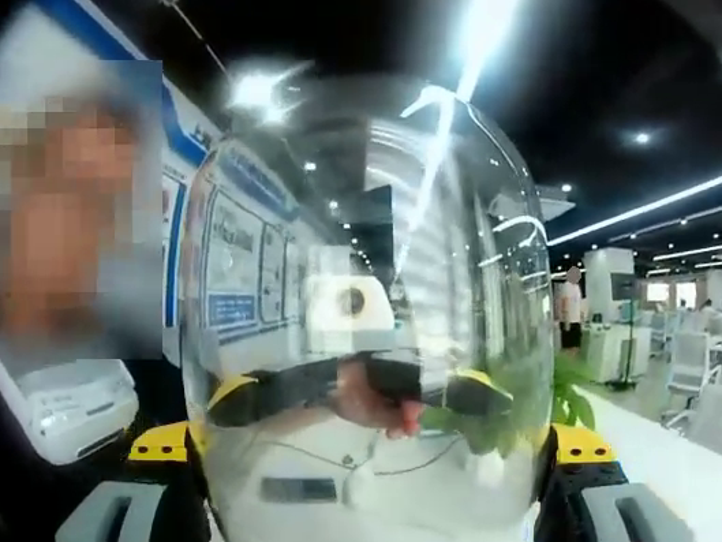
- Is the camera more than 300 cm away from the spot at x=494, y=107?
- Nope.
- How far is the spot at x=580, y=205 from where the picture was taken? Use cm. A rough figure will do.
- 319 cm.
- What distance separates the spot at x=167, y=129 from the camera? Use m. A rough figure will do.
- 1.52 m.
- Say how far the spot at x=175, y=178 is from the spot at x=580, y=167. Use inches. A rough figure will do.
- 155 in.
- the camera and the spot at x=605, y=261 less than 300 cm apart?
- Nope.
